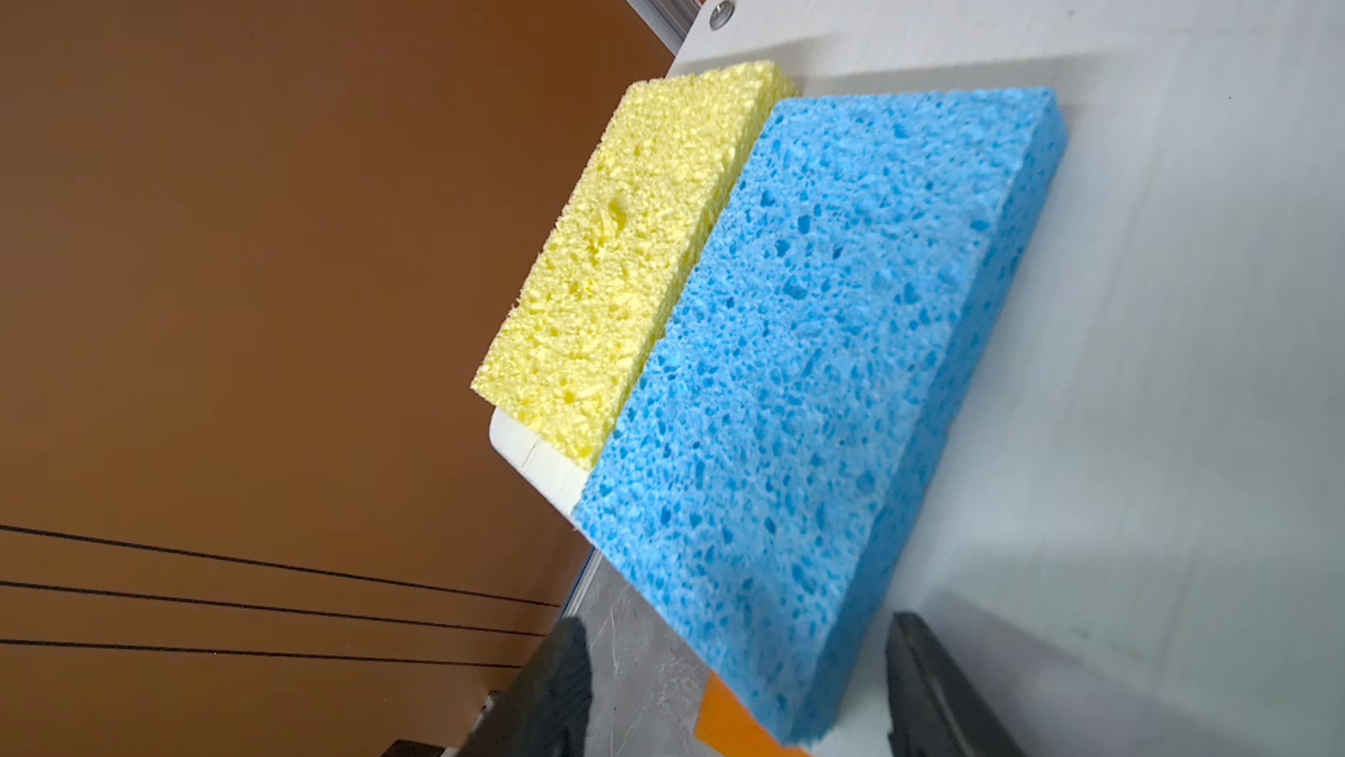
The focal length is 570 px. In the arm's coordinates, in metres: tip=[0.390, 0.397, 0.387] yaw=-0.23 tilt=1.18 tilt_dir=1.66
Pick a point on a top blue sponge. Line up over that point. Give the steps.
Top blue sponge: at (748, 508)
Going straight down, the gripper lands at: (764, 649)
Offset right in the picture ≈ -0.002 m
Offset up in the picture ≈ 0.023 m
Picture right, in the arm's axes = (cos(yaw), sin(yaw)) = (cos(-0.23), sin(-0.23)) = (0.974, -0.228)
Picture up, in the arm's axes = (-sin(yaw), cos(yaw)) = (0.228, 0.974)
Move = offset right × picture right + offset up × picture up = -0.002 × (0.974, -0.228) + 0.023 × (0.228, 0.974) = (0.003, 0.023) m
Goal = tip + move = (0.390, 0.397) + (0.003, 0.023) = (0.393, 0.420) m
Distance to move = √(0.003² + 0.023²) = 0.023 m
Lined up to begin with (within 0.02 m)? 0.023 ≥ 0.02, so no
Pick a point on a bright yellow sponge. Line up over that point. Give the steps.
Bright yellow sponge: at (600, 292)
Going straight down, the gripper lands at: (764, 649)
Offset right in the picture ≈ -0.051 m
Offset up in the picture ≈ 0.093 m
Picture right, in the arm's axes = (cos(yaw), sin(yaw)) = (cos(-0.23), sin(-0.23)) = (0.974, -0.228)
Picture up, in the arm's axes = (-sin(yaw), cos(yaw)) = (0.228, 0.974)
Move = offset right × picture right + offset up × picture up = -0.051 × (0.974, -0.228) + 0.093 × (0.228, 0.974) = (-0.028, 0.102) m
Goal = tip + move = (0.390, 0.397) + (-0.028, 0.102) = (0.362, 0.499) m
Distance to move = √((-0.028)² + 0.102²) = 0.106 m
Lined up to begin with (within 0.02 m)? 0.106 ≥ 0.02, so no
